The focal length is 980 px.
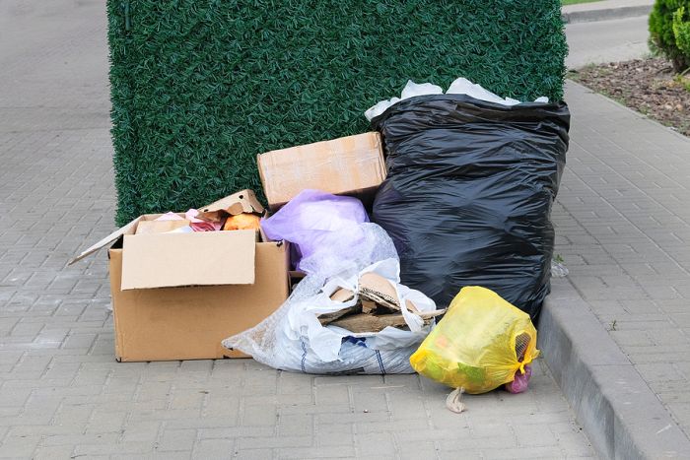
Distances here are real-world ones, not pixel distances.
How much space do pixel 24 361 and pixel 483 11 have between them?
298cm

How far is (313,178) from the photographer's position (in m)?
5.09

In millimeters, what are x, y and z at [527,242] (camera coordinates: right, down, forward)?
(863, 60, 4637)

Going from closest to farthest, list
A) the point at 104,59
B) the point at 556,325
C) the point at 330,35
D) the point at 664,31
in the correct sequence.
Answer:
the point at 556,325
the point at 330,35
the point at 664,31
the point at 104,59

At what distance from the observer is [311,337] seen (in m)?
4.32

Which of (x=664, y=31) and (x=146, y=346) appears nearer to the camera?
(x=146, y=346)

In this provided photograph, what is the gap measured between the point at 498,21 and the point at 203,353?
2386mm

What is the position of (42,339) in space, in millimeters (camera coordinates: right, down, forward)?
(-1498, 542, 4871)

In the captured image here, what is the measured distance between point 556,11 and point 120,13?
92.1 inches

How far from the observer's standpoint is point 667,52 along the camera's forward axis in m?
11.4

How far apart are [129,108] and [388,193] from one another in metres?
1.55

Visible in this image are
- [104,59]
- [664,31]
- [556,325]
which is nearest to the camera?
[556,325]

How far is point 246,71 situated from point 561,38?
172 cm

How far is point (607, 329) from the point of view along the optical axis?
14.0 ft

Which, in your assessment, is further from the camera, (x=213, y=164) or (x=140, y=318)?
(x=213, y=164)

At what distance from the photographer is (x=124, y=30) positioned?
17.3 feet

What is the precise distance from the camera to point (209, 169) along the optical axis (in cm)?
552

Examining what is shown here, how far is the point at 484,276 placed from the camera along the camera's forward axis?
4.61 metres

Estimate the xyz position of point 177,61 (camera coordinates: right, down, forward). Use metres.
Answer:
(-0.91, -0.91, 5.33)

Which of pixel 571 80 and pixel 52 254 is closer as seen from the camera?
pixel 52 254

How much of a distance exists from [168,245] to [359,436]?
1.28 metres

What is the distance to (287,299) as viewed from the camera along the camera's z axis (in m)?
4.62

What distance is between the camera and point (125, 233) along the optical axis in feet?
15.6
